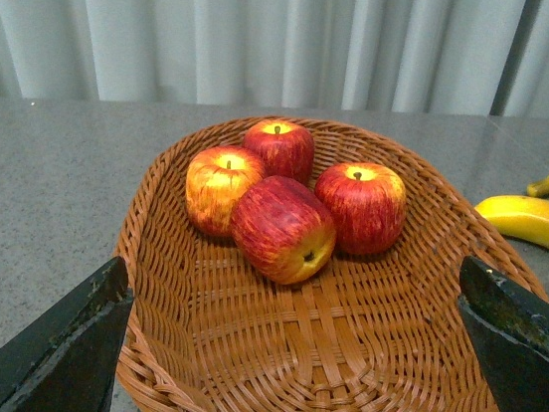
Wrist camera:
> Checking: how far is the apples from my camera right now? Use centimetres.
roughly 25.4 cm
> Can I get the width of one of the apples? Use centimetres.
roughly 7.4 cm
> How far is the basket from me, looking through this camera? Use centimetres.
roughly 23.9 cm
